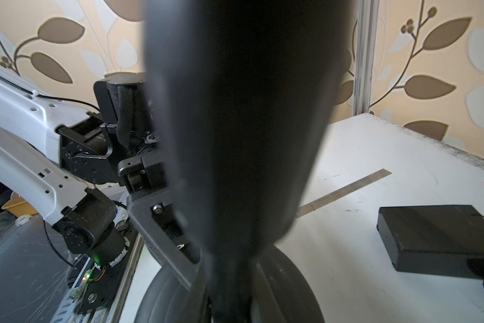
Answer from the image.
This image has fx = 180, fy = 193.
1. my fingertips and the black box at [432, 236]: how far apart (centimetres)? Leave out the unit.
29.0
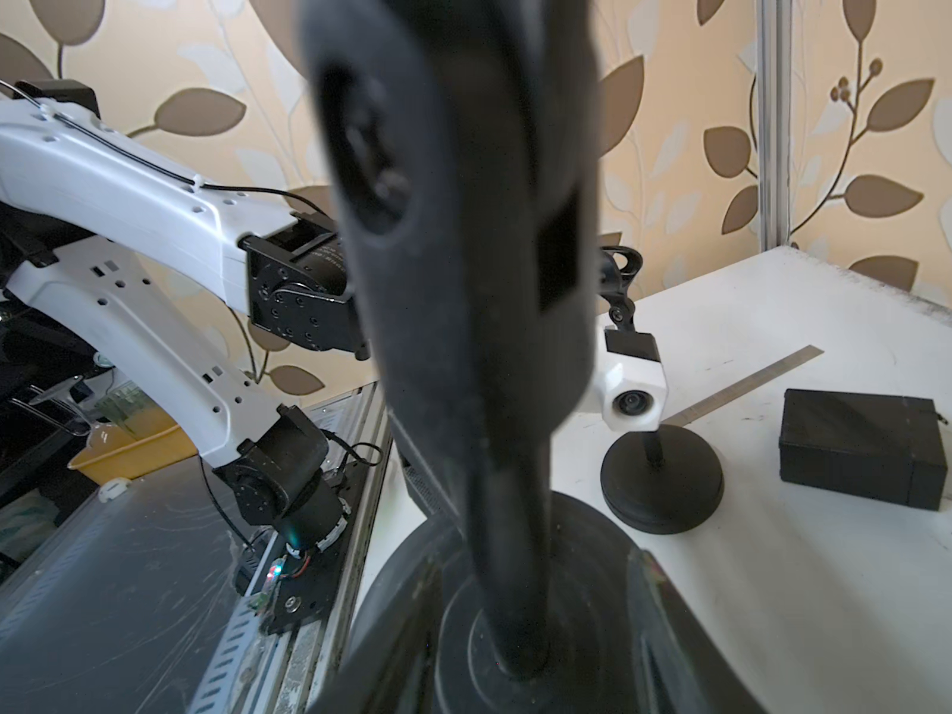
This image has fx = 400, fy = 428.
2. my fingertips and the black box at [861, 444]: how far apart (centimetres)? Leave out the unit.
33.2
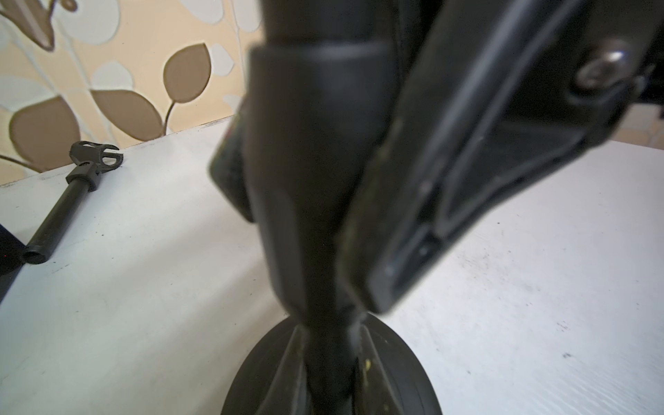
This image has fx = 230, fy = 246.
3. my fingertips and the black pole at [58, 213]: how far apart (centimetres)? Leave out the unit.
30.9
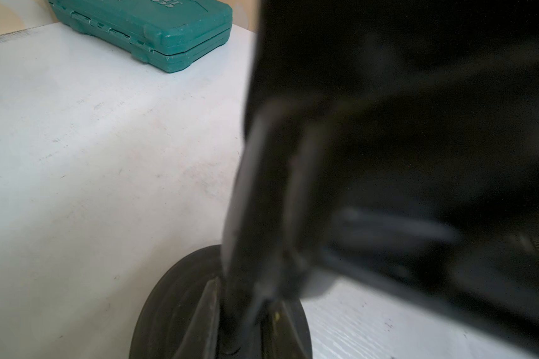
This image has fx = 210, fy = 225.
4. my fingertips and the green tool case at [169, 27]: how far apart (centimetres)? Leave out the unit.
31.3
